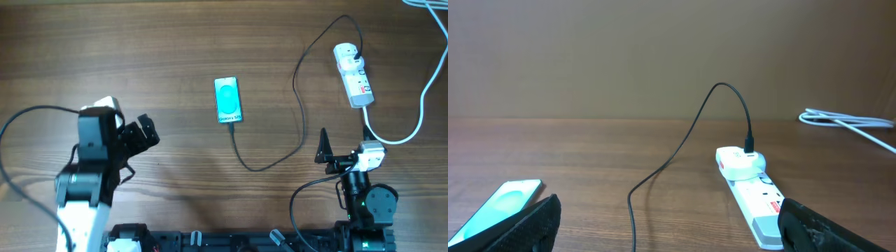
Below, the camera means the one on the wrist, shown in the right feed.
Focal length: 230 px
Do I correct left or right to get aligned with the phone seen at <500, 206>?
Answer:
Left.
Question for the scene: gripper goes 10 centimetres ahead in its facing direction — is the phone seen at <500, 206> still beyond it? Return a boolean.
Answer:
True
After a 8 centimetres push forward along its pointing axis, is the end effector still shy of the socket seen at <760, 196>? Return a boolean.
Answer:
True
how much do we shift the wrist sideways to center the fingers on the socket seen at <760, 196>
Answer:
Right: 13 centimetres.
